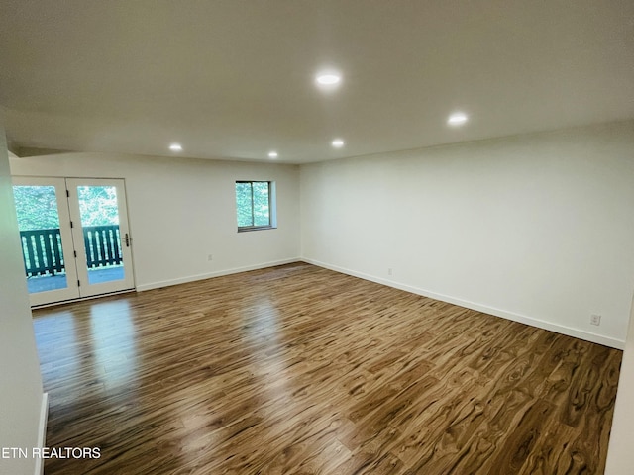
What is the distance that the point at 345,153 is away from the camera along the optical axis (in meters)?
5.11

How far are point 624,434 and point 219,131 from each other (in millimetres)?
3527

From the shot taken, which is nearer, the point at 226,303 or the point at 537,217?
the point at 537,217

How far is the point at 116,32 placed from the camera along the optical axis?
1.18m

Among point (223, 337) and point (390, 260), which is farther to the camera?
point (390, 260)

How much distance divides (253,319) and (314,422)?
2028 mm

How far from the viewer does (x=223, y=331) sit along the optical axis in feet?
11.9

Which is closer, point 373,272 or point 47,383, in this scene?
point 47,383

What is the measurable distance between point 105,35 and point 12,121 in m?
2.28

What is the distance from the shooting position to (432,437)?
6.57 ft

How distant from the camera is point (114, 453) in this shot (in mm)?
1897

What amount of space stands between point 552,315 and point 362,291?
260cm

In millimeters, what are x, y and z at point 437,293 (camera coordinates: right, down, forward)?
(1948, 906, 4594)

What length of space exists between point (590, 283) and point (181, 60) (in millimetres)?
4367

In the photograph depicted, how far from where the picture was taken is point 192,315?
4098 mm

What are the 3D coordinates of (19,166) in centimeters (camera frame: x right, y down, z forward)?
(-423, -101, 404)

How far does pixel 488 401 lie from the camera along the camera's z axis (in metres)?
2.34

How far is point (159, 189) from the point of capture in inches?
204

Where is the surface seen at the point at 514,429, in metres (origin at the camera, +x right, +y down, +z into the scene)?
(1.43, 1.40, 2.06)

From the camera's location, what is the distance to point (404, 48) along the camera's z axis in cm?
134

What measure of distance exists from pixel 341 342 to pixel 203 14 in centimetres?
312

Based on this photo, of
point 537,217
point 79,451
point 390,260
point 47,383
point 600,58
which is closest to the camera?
point 600,58

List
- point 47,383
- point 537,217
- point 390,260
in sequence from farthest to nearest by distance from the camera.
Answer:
point 390,260 → point 537,217 → point 47,383
